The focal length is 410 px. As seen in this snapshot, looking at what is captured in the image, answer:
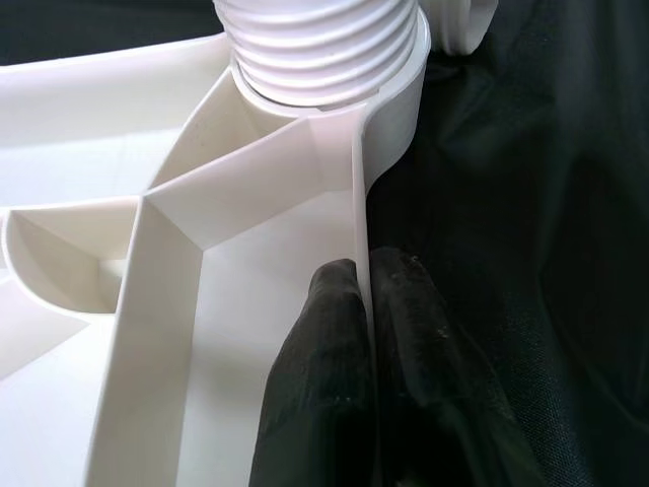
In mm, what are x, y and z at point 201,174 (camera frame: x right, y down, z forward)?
(-36, -19, 118)

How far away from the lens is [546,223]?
0.118 meters

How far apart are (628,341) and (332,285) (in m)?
0.079

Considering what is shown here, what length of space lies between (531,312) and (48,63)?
0.172 meters

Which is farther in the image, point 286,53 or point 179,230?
point 179,230

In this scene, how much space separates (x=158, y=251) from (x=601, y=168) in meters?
0.134

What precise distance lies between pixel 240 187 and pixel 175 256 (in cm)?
3.0

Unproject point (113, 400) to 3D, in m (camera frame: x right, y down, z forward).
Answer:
(-0.048, 0.035, 0.091)

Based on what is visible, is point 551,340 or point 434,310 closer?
point 434,310

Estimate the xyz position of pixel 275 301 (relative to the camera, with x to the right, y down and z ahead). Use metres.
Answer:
(-0.017, 0.019, 0.128)

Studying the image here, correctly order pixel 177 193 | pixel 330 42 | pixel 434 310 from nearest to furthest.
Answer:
pixel 434 310
pixel 330 42
pixel 177 193

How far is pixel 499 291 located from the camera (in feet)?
0.366

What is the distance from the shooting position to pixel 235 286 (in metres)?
0.135

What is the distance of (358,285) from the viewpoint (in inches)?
3.08

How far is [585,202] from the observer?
0.119 metres

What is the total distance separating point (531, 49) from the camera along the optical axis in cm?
14.7

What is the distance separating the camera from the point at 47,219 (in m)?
0.132

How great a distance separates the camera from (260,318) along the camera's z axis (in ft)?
0.417

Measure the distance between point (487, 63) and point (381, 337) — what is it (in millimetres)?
124

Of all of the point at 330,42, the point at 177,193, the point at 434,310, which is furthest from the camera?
the point at 177,193

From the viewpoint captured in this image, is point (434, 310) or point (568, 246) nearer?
point (434, 310)

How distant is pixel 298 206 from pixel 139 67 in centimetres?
7.0

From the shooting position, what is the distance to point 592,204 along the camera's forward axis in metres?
0.119
